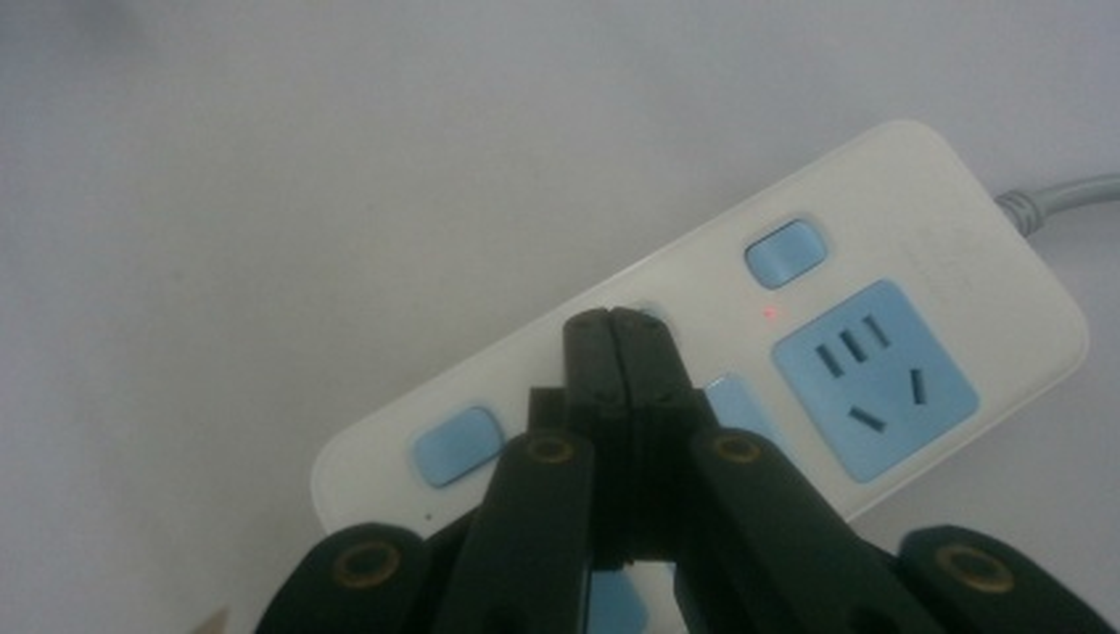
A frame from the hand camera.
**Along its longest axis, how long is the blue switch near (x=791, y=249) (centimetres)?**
I'd guess 1.8 cm.

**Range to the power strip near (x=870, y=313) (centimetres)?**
The camera is 12.6 cm from the power strip near (x=870, y=313).

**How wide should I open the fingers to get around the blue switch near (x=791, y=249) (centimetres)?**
It measures about 1.1 cm.

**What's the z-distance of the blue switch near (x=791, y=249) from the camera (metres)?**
Its depth is about 0.129 m.

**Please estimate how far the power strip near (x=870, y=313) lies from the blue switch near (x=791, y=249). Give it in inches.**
Around 0.9 in.

